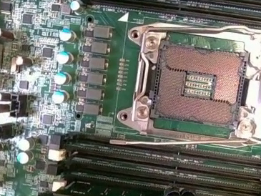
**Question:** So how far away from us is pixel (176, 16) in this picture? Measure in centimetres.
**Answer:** 19.0 cm

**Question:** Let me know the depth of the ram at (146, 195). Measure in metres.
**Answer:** 0.186 m

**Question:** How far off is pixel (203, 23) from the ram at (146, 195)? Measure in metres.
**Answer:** 0.121 m

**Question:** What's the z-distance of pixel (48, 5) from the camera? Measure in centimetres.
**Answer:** 20.2 cm

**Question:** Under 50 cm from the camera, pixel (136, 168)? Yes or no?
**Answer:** yes

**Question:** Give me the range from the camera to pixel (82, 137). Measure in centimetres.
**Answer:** 19.5 cm

